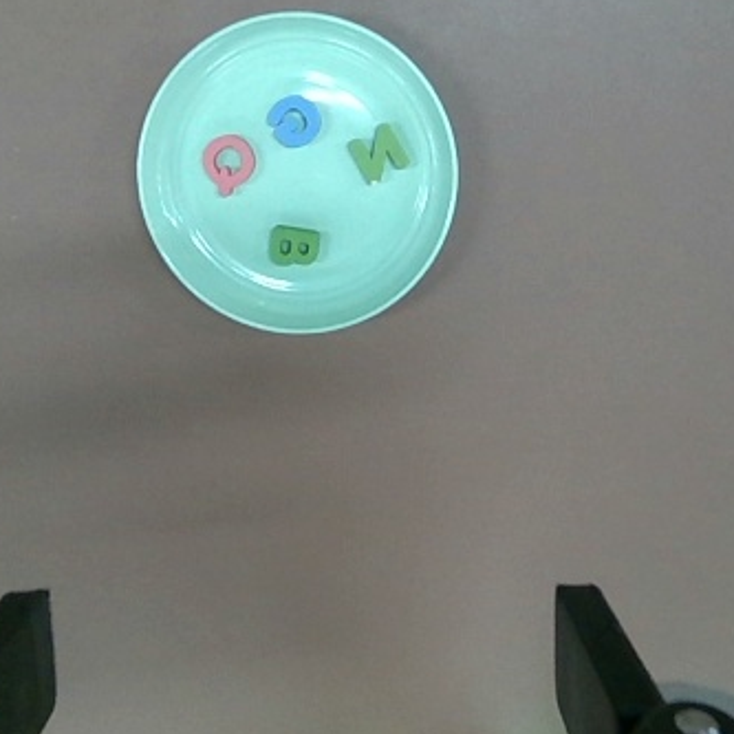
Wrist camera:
Guess how far the mint green plate located at column 298, row 155 is from the lens. [centimetres]
Answer:
Approx. 54.4 cm
What left-right shift would put the TCP in line with the mint green plate located at column 298, row 155 (centimetres)?
Answer:
Left 2.4 cm
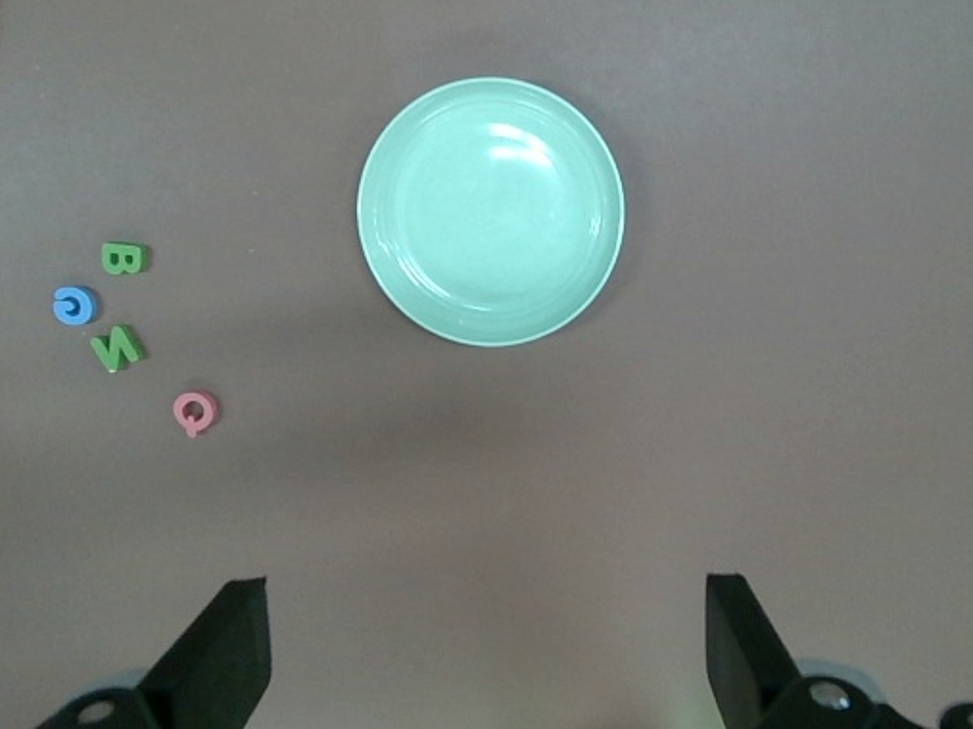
Guess how far the mint green plate located at column 490, row 202 is from the lens. [centimetres]
Answer:
Approx. 56.9 cm
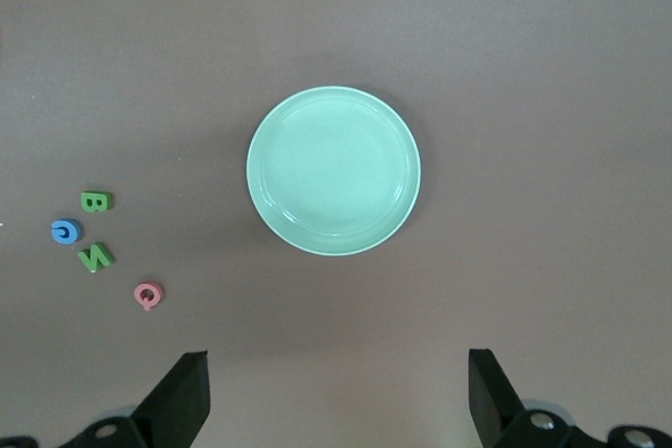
Guess how far the mint green plate located at column 333, row 168 is from the lens. [centimetres]
Answer:
Approx. 52.2 cm
